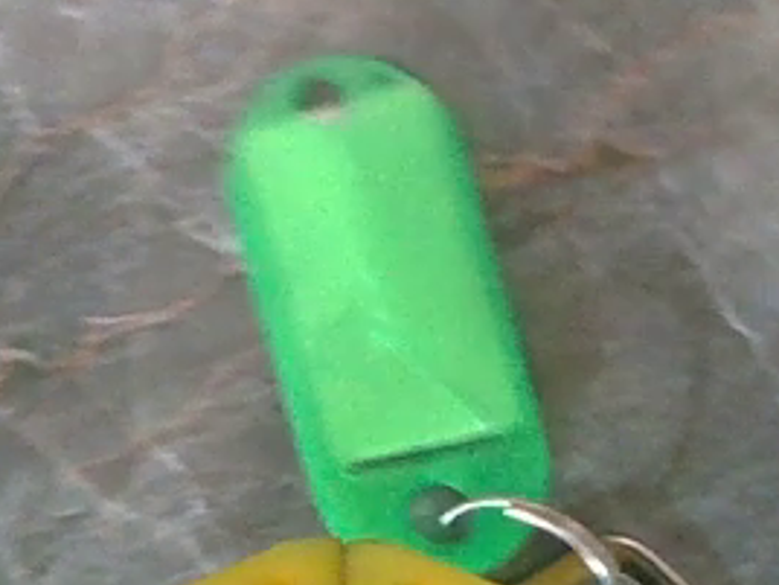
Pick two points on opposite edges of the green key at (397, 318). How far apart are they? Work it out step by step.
Physical span ~ 2.2 cm
Endpoints: (271, 356), (505, 287)
Span in pixels = sqrt((505 - 271)**2 + (356 - 287)**2) = 244 px
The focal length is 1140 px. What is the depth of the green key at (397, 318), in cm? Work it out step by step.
Distance = focal length * physical span / span in pixels = 1140 * 2.2 / 244 = 10.3 cm
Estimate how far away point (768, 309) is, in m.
0.100
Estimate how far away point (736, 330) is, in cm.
10.0
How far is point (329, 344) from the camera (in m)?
0.098
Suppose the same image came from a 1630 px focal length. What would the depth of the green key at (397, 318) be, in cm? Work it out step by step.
Distance = focal length * physical span / span in pixels = 1630 * 2.2 / 244 = 14.7 cm
